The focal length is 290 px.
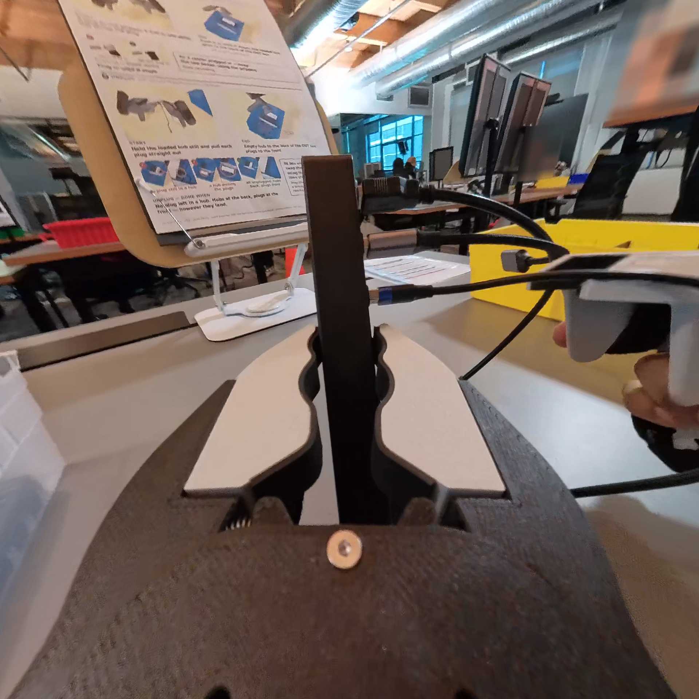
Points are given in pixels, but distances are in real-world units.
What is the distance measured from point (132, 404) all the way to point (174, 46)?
18.00 inches

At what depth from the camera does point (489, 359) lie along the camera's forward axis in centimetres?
31.0

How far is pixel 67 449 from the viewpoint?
265 mm

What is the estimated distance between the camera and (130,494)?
0.204 feet

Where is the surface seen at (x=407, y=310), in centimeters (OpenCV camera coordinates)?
(9.8, -6.5, 49.0)

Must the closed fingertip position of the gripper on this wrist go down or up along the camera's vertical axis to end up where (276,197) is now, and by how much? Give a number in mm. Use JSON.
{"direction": "up", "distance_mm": 209}

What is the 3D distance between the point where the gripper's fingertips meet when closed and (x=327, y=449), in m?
0.132

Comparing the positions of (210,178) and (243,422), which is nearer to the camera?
(243,422)

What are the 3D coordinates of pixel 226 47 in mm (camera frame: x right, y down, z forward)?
(-175, -427, 415)

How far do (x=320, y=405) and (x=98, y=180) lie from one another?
0.355m

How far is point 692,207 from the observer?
1.165 m

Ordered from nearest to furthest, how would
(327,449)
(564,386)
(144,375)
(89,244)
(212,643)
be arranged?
(212,643), (327,449), (564,386), (144,375), (89,244)

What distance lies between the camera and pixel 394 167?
3.798m

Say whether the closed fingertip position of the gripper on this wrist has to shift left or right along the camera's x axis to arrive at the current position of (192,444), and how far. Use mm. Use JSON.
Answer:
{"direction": "left", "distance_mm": 38}

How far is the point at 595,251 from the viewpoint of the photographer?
13.02 inches

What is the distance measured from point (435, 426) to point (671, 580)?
0.180 meters

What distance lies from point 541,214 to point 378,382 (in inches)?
172.90

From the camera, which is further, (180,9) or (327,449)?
(180,9)

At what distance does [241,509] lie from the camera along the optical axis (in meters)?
0.063

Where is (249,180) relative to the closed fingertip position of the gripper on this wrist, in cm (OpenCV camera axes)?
(-13.6, -22.3, 25.7)

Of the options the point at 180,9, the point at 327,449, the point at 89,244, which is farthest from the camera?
the point at 89,244

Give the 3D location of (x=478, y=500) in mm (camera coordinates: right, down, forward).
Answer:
(27, 32, 62)

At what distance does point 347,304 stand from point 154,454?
8.0cm

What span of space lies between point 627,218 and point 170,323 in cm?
694.4

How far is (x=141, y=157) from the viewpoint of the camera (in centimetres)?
34.5

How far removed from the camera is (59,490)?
0.226m

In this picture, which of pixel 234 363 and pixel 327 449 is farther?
pixel 234 363
